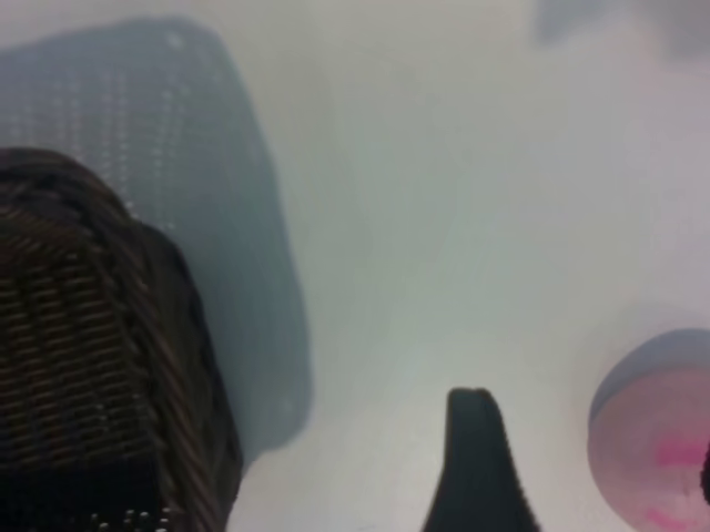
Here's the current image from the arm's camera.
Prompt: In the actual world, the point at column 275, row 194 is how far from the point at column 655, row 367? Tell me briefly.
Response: Estimated: 168 mm.

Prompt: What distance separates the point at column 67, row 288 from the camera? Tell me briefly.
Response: Its depth is about 268 mm.

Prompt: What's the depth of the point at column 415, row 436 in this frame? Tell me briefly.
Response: The point at column 415, row 436 sits about 248 mm away.

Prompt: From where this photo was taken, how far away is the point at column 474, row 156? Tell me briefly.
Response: 228 mm from the camera.

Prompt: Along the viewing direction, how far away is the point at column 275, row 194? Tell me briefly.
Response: 247 mm.

